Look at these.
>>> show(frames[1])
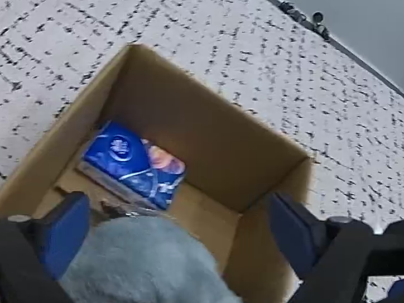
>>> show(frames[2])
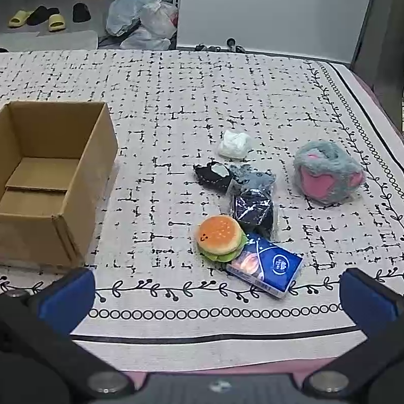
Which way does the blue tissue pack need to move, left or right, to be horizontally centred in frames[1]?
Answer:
Right.
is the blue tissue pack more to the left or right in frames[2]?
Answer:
Right.
